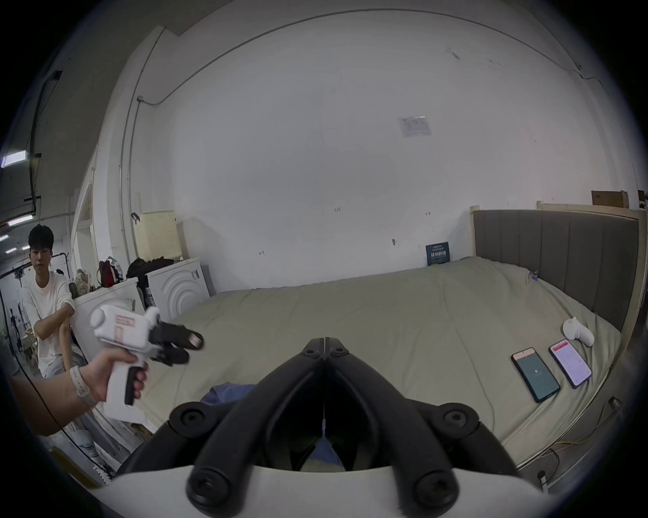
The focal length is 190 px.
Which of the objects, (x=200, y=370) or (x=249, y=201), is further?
(x=249, y=201)

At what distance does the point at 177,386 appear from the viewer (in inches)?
15.45

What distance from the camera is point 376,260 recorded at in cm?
128.4

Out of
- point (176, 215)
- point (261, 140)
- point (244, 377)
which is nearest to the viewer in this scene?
point (244, 377)

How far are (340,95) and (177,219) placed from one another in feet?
6.242

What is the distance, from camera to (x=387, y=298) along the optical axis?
0.800 m

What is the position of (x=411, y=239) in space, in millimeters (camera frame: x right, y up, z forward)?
(593, 134, 1209)

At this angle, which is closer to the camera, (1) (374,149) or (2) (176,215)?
(1) (374,149)

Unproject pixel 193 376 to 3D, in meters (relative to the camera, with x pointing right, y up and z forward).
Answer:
(-0.421, -0.379, 0.445)

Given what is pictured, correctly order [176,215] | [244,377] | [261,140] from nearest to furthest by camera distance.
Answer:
[244,377]
[261,140]
[176,215]

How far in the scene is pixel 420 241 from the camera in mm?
1198

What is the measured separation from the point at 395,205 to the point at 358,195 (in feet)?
0.825

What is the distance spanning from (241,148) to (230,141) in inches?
6.07

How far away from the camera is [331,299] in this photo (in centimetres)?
93.3

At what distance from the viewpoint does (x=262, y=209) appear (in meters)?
1.378

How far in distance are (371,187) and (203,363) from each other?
1.311m

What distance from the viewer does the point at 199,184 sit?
1.455 m

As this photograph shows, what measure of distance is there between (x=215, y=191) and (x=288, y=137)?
77.7 cm

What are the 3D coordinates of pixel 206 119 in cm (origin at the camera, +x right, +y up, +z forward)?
(-116.4, 138.2, 131.2)

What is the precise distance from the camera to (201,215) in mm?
1510

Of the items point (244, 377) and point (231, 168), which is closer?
point (244, 377)

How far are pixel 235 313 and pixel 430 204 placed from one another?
1395mm

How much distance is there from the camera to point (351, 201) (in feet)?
4.069
